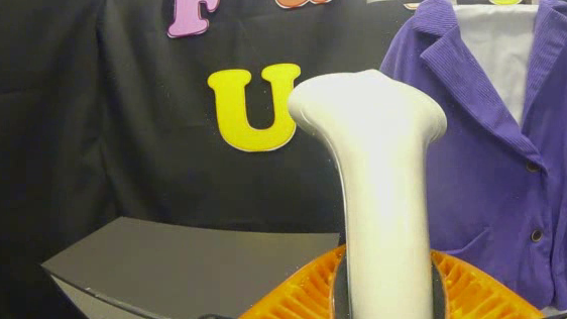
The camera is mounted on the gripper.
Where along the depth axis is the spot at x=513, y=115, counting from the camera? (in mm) Maybe 349 millimeters.
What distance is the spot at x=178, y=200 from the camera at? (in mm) Roughly 1096 millimeters.
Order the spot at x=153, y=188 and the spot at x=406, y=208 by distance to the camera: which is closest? The spot at x=406, y=208, it seems.
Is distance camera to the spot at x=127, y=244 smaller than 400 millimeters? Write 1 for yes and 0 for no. 0
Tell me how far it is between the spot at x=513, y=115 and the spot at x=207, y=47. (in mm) Looks like 961 millimeters.
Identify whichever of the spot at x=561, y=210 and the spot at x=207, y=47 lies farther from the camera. Probably the spot at x=207, y=47.
